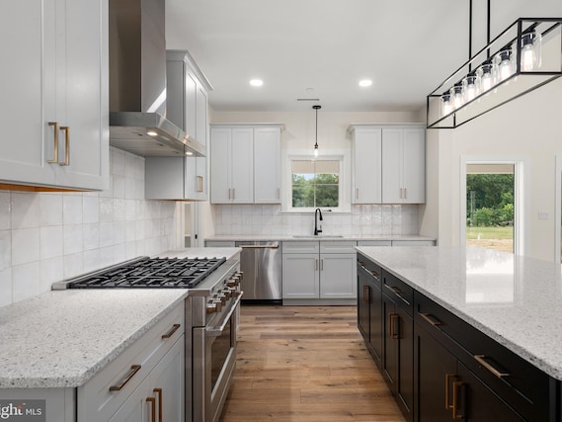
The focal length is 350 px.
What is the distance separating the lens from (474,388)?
47.1 inches

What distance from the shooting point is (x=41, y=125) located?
115 cm

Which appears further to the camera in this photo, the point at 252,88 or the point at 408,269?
the point at 252,88

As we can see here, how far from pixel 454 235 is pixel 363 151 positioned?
1.64 metres

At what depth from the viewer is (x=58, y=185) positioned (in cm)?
123

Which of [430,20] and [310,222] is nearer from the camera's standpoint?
[430,20]

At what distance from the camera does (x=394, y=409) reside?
2244 mm

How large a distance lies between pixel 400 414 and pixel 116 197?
230cm

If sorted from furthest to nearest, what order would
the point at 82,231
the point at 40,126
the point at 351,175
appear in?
the point at 351,175 → the point at 82,231 → the point at 40,126

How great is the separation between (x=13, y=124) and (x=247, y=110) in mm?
4272

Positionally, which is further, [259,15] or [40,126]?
[259,15]

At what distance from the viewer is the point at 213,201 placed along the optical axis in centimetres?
487

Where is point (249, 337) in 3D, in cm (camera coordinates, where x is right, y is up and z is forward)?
(-31, -126, 351)

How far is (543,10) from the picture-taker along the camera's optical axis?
2429 millimetres

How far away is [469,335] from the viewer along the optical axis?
122cm

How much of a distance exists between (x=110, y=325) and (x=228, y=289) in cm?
107

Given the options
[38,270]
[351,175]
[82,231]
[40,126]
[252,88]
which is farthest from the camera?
[351,175]

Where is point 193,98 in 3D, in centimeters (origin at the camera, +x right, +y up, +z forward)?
(-71, 91, 287)

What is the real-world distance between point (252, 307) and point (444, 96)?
330 cm

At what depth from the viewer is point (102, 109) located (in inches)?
60.1

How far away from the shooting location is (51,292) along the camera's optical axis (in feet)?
5.54

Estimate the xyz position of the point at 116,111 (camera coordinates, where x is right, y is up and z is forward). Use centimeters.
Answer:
(-90, 55, 196)

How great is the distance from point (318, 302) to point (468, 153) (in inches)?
110
